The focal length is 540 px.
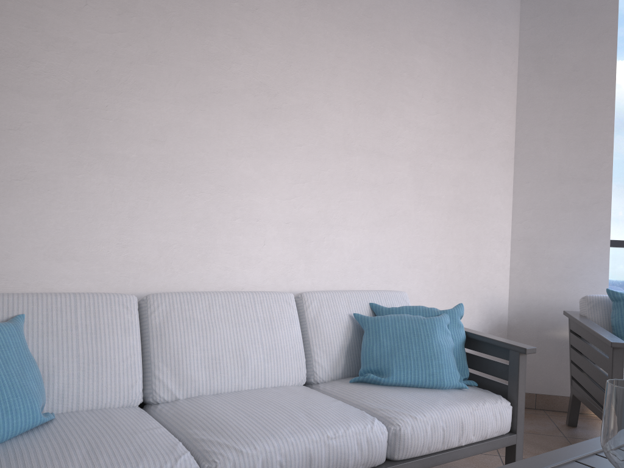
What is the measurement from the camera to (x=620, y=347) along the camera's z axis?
2.43 m

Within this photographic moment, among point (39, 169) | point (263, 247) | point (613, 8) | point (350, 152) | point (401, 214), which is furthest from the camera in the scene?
point (613, 8)

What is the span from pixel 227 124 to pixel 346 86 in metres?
0.70

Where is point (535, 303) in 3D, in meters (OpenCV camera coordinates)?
(1.42, 0.44, 3.43)

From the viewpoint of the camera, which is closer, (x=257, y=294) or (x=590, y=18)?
(x=257, y=294)

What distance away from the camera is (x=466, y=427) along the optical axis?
1.99m

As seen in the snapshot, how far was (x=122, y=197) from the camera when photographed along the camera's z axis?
2.09 meters

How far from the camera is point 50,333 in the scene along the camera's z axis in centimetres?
172

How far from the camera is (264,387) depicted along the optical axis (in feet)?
6.82

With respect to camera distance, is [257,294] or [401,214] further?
[401,214]

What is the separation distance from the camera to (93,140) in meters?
2.03

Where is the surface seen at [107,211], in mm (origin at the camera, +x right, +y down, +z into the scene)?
(-780, -85, 2061)

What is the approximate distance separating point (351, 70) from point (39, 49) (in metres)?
1.43

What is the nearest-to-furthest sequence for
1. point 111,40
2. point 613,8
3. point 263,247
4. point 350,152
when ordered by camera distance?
point 111,40 → point 263,247 → point 350,152 → point 613,8

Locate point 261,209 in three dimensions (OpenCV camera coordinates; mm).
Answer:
(-229, -108, 2436)

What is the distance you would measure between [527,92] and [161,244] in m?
2.56

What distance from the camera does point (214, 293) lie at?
2.12 metres

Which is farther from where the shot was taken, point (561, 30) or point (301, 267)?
point (561, 30)

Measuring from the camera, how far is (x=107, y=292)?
6.77ft

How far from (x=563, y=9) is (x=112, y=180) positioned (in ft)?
9.88

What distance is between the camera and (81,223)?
6.59 ft

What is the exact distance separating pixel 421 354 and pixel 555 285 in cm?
164

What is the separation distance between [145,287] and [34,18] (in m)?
1.05
